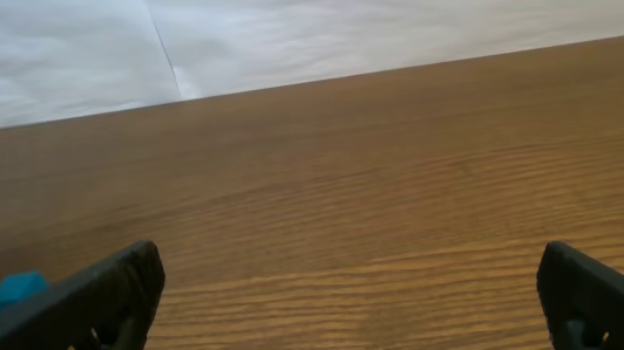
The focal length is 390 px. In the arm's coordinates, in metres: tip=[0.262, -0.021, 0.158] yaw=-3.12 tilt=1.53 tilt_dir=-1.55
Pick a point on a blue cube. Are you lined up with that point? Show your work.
Blue cube: at (19, 286)
Going straight down, the gripper lands: below the image
Gap right in the image ≈ -0.281 m
Gap up in the image ≈ 0.129 m
Image right, in the arm's axes = (cos(yaw), sin(yaw)) = (cos(-3.12), sin(-3.12)) = (-1.000, -0.022)
Image up, in the arm's axes = (-sin(yaw), cos(yaw)) = (0.022, -1.000)
Move = gap right * image right + gap up * image up = -0.281 * (-1.000, -0.022) + 0.129 * (0.022, -1.000) = (0.284, -0.123) m
New position = tip + move = (0.262, -0.021) + (0.284, -0.123) = (0.546, -0.144) m
Distance to move = sqrt(0.284^2 + (-0.123)^2) = 0.309 m
Lined up (within 0.02 m)? 0.309 >= 0.02, so no
